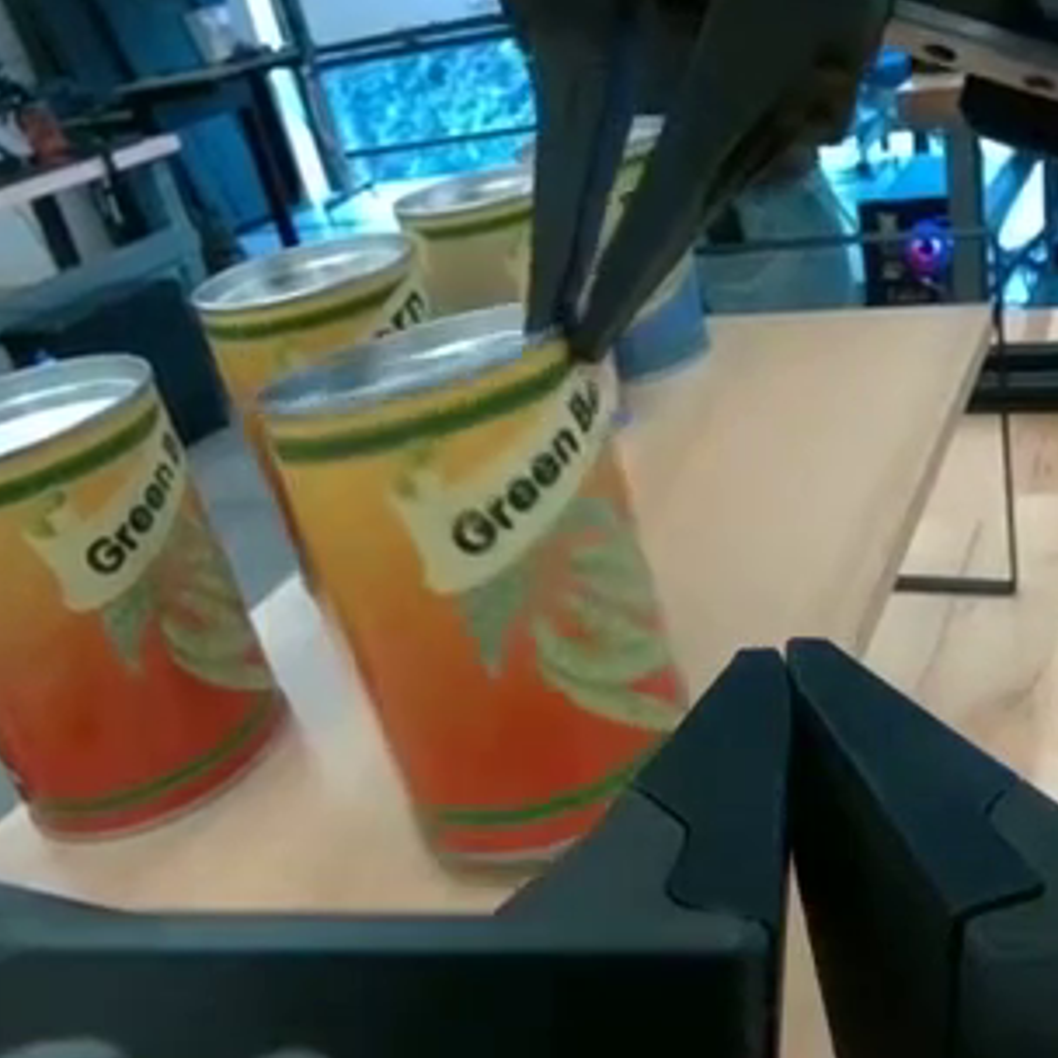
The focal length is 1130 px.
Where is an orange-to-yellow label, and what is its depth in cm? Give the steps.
Position in the image: (478, 575)
Edge pixels: (351, 652), (650, 571)
Size in the image = sqrt((650 - 351)**2 + (652 - 571)**2) = 310 px
True size ~ 6.3 cm
Depth = focal length * true size / size in the image = 1130 * 6.3 / 310 = 23.0 cm
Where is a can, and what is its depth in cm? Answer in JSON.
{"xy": [22, 488], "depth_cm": 23.3}
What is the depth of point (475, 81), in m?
4.612
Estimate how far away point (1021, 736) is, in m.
0.462
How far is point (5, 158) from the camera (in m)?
3.130
